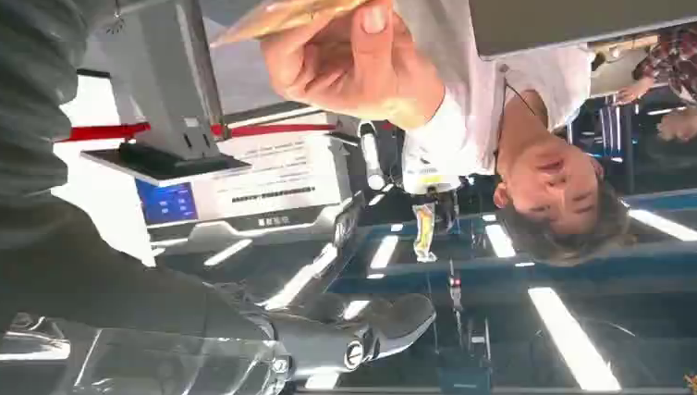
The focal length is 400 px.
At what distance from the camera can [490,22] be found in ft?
0.792

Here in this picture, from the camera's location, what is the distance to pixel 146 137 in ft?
4.136

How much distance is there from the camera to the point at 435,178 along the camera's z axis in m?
2.042

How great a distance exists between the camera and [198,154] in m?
1.289

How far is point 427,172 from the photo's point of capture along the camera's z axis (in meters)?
2.034

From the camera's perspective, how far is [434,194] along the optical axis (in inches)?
83.76

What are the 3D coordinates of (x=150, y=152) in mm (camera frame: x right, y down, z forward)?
(-634, -145, 1260)

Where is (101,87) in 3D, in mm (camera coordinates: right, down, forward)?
(-2038, -908, 3233)

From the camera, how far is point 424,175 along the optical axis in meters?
2.044

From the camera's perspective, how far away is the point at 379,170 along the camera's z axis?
2.134 meters

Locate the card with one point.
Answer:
(305, 4)

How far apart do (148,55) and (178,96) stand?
0.143 m
